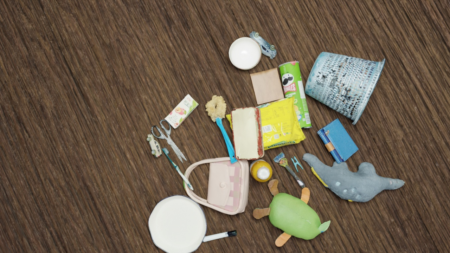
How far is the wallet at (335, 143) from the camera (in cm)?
111.1
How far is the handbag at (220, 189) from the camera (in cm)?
112.7
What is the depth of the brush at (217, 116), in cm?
110.9
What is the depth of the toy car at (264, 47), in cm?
114.8
